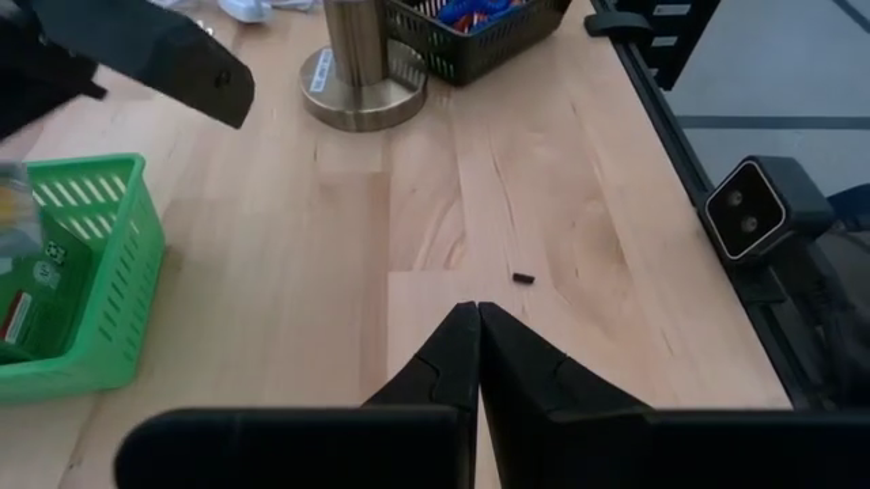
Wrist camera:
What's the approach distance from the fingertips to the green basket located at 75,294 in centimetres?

around 11.6 cm

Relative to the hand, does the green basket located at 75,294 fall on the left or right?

left

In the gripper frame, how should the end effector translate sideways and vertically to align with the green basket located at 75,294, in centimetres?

left 20.8 cm, down 4.8 cm

